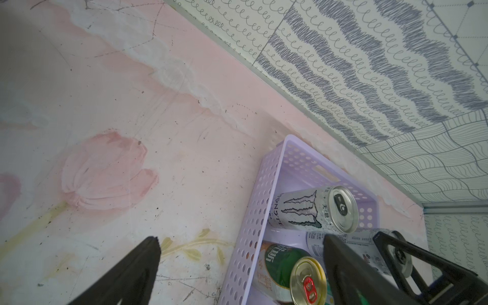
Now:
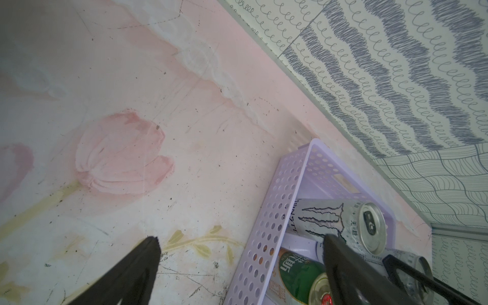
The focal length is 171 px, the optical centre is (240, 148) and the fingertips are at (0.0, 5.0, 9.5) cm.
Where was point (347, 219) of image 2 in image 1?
[319, 203]
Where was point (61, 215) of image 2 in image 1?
[51, 236]
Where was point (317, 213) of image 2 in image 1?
[295, 204]
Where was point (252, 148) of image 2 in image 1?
[233, 152]
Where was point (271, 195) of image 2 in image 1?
[256, 193]
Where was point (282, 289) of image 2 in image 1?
[268, 279]
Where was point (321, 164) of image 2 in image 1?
[300, 158]
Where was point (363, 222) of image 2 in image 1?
[334, 204]
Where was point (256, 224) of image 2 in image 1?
[244, 223]
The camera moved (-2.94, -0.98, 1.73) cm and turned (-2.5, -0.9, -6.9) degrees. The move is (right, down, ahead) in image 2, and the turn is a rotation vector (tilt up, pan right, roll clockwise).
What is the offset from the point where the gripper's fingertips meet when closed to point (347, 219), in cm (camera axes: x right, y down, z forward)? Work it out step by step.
Match in image 1: (319, 203)
Lens distortion: small
Without the rotation = (319, 203) rotated by (2.5, 0.9, 6.9) degrees = (314, 204)
Shift in x = 314 - 347 = -33 px
Pixels from centre = 314 - 240 = 74 px
Depth = (focal length · move right - pixels from centre · move ahead) / shift = (171 · (-2.94) - 74 · 1.73) / (-33) = (-502.74 - 128.02) / (-33) = -630.76 / (-33) = 19.1 cm
Right of the camera ≈ 11.9 cm
Down from the camera ≈ 7.4 cm
From the fingertips = (right, down, depth) - fingertips = (11.9, 7.4, 19.1) - (0.0, 5.0, 9.5) = (11.9, 2.4, 9.6) cm
Would the fingertips close on that exact spot? no
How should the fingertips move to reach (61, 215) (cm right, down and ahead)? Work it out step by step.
Match in image 1: (51, 236)
Lens distortion: small, but non-square pixels can throw off triangulation
Estimated depth ≈ 18.8 cm
Right of the camera ≈ -19.7 cm
Down from the camera ≈ 6.9 cm
From the fingertips = (right, down, depth) - fingertips = (-19.7, 6.9, 18.8) - (0.0, 5.0, 9.5) = (-19.7, 1.9, 9.3) cm
Would the fingertips close on that exact spot? no
